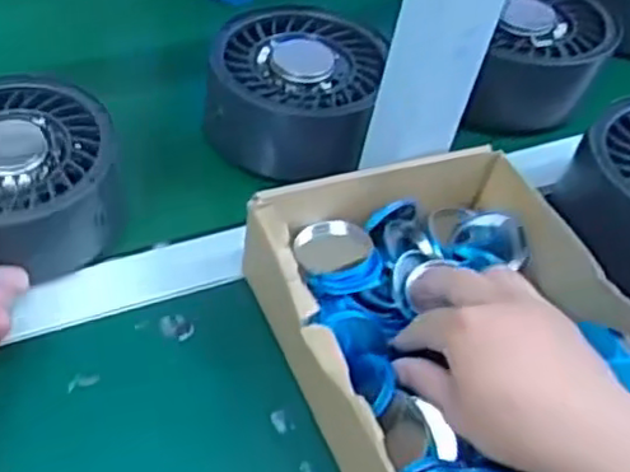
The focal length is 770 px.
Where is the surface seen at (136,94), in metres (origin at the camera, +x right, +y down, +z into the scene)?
(-0.210, -0.168, 0.889)

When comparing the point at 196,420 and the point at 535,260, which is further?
the point at 535,260

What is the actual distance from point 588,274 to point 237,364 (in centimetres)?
20.7

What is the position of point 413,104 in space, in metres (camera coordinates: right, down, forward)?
(0.056, -0.081, 0.501)

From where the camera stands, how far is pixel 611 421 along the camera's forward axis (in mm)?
377

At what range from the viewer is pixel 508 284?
0.44 metres

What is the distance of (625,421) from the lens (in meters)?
0.38

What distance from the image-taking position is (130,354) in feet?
1.53

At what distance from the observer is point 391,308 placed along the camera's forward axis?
0.50 meters

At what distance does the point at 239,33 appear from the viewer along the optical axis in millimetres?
611

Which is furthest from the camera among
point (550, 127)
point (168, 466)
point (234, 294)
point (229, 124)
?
point (550, 127)

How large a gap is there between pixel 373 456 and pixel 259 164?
293 millimetres

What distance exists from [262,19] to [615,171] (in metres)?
0.27

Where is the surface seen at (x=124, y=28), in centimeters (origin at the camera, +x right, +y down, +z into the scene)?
(-21.6, -23.7, 85.0)

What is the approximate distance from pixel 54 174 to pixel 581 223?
1.241 feet

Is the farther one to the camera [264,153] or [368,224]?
[264,153]

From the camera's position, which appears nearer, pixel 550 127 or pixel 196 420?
pixel 196 420

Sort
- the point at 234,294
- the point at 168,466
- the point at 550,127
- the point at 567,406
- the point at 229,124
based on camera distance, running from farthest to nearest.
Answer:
the point at 550,127 > the point at 229,124 > the point at 234,294 > the point at 168,466 > the point at 567,406

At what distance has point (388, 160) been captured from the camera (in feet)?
1.75

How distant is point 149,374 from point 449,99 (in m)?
0.25

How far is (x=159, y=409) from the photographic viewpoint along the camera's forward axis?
1.466ft

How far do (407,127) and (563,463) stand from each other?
22.3 cm

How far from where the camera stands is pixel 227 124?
0.58m
